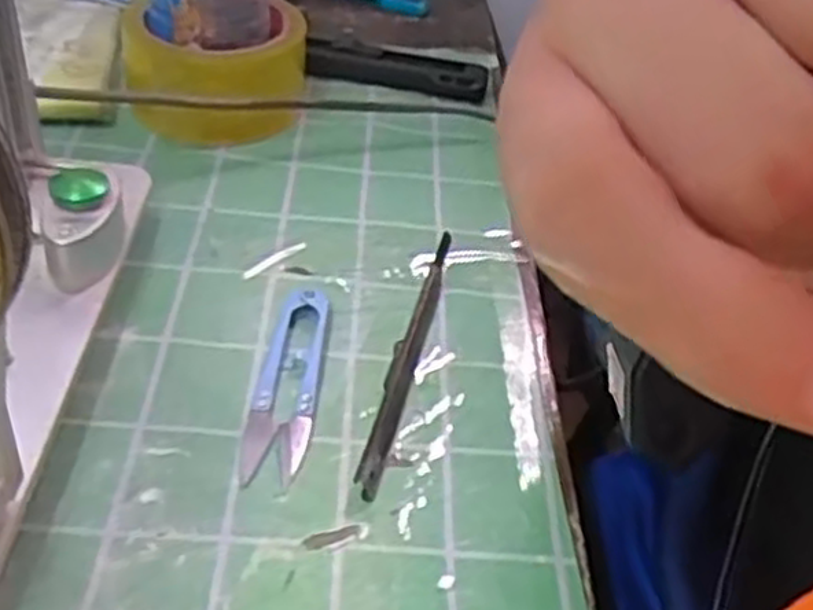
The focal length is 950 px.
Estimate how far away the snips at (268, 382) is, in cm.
37.6
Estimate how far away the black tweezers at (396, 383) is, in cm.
39.7
